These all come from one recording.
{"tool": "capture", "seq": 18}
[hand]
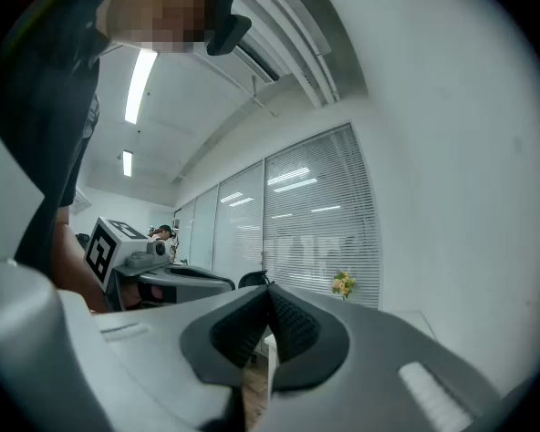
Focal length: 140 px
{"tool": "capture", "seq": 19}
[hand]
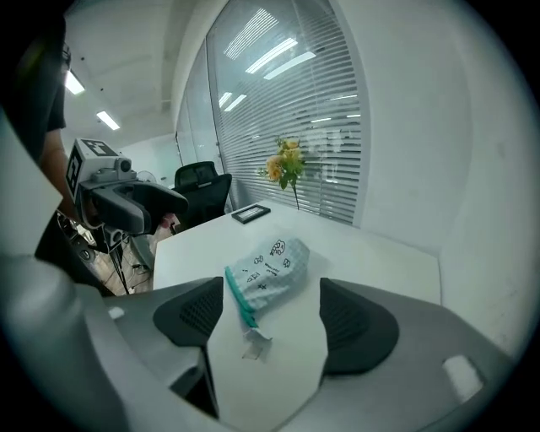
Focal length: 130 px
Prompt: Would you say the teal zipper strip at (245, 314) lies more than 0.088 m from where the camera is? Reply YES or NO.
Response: YES

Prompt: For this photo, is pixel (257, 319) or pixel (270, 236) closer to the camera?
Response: pixel (257, 319)

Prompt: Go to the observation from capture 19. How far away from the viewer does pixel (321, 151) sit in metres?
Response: 0.42

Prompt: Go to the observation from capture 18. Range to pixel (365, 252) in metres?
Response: 0.89

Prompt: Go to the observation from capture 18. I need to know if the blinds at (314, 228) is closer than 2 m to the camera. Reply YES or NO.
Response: YES

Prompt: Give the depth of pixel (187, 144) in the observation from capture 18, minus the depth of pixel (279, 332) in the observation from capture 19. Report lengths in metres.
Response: 2.67

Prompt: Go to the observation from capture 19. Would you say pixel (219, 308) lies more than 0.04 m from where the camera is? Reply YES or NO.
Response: YES

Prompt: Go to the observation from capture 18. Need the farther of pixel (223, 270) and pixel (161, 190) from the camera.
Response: pixel (161, 190)

